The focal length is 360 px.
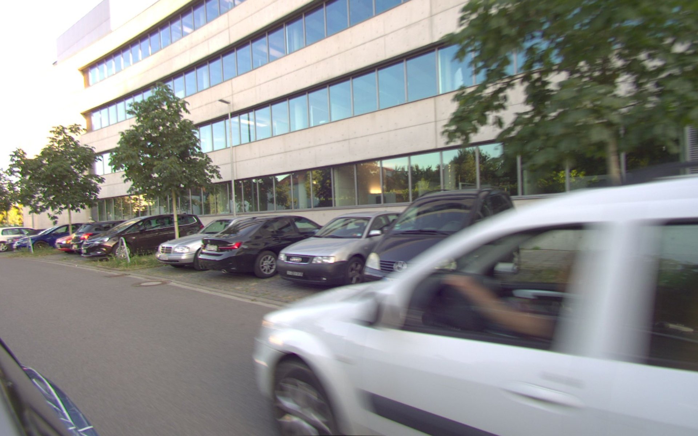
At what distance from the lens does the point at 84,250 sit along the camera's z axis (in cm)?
1323

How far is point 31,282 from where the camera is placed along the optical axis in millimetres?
9633

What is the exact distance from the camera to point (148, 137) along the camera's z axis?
1208 centimetres

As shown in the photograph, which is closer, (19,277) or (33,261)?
(19,277)

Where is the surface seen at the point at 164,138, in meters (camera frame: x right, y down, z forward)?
(-6.06, -2.55, 12.24)

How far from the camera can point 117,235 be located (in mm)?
13580

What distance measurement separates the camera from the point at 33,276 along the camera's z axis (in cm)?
1078

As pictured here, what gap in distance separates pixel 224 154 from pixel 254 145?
2514 mm

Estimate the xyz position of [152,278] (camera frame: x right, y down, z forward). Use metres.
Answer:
(-4.99, 1.57, 9.44)

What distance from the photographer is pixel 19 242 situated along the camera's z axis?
19.2m

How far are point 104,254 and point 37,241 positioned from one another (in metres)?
9.87

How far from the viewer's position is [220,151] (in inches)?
784

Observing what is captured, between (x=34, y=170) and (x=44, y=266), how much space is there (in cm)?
693

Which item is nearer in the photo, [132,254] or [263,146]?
[132,254]

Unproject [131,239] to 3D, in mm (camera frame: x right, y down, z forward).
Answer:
(-8080, 856, 13783)

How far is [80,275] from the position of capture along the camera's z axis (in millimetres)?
10786

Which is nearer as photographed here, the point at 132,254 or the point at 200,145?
the point at 200,145

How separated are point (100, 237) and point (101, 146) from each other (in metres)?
18.1

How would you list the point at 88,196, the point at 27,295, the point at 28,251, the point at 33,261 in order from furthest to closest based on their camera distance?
the point at 88,196 > the point at 28,251 > the point at 33,261 > the point at 27,295

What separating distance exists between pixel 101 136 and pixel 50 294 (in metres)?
24.7

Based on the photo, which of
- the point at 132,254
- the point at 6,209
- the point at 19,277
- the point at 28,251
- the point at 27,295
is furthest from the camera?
the point at 6,209

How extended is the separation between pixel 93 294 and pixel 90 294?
5 cm

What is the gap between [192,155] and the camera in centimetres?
1301
